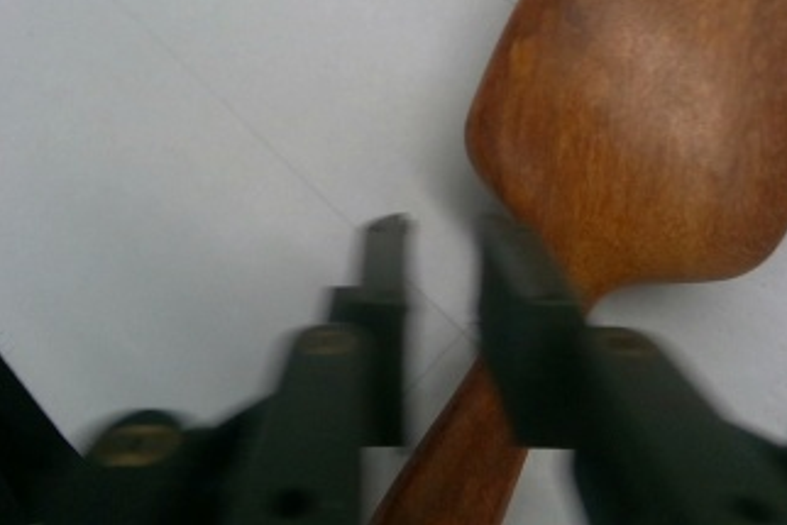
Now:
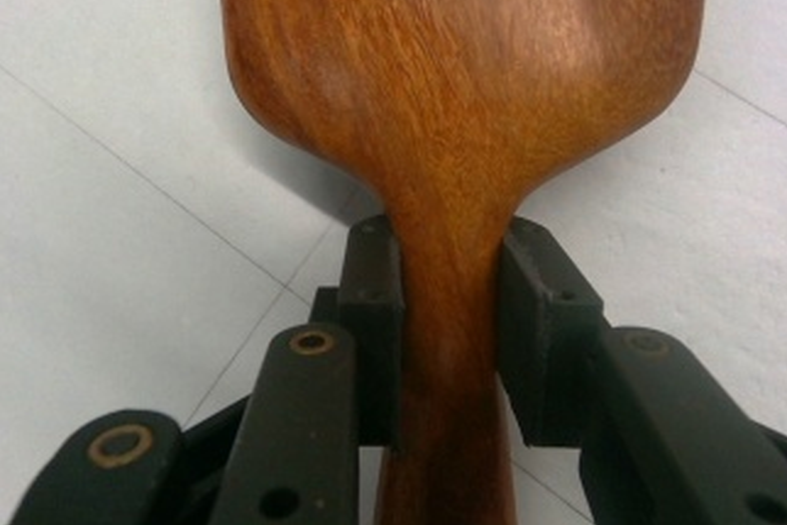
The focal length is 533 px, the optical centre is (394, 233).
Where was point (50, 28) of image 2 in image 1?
[294, 110]
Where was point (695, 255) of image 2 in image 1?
[778, 353]
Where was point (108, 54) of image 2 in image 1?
[337, 136]
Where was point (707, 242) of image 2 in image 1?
out of view
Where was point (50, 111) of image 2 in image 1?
[286, 171]
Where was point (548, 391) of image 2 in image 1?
on the gripper
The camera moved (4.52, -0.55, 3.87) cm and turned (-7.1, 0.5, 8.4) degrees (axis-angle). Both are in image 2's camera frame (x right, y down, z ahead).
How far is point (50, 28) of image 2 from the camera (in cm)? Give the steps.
Match in image 1: (294, 110)
Lens distortion: small
Corrected for the turn = (294, 110) rotated by (7.1, -0.5, -8.4) degrees = (263, 55)
Shift in x = 263 - 50 = 213 px
Pixels from centre = 263 - 394 = -131 px
Depth = (focal length * move right - pixels from centre * move ahead) / shift = (533 * 4.52 - (-131) * 3.87) / 213 = (2409.16 - (-506.97)) / 213 = 2916.13 / 213 = 13.7 cm
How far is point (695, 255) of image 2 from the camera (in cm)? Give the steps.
Match in image 1: (778, 353)
Lens distortion: small
Corrected for the turn = (778, 353) rotated by (7.1, -0.5, -8.4) degrees = (774, 229)
Shift in x = 774 - 695 = 79 px
Pixels from centre = 774 - 394 = 380 px
Depth = (focal length * move right - pixels from centre * move ahead) / shift = (533 * 4.52 - 380 * 3.87) / 79 = (2409.16 - 1470.6) / 79 = 938.56 / 79 = 11.9 cm
